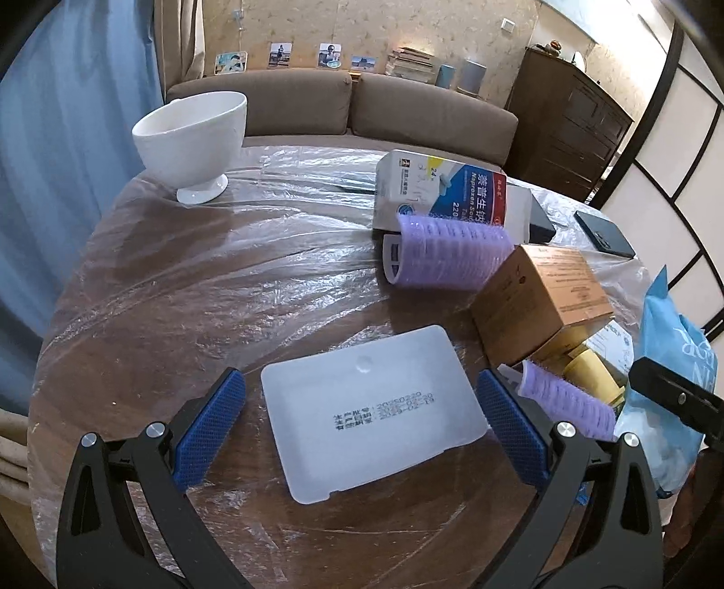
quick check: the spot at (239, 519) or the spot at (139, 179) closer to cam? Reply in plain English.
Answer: The spot at (239, 519), by the look of it.
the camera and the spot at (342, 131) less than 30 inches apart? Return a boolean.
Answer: false
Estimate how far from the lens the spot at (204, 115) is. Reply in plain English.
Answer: About 6.1 inches.
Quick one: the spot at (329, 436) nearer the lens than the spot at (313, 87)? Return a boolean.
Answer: true
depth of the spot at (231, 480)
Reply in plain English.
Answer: 3.5 inches or so.
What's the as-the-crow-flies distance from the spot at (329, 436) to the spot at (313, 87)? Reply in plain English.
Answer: Straight line: 52.3 inches.
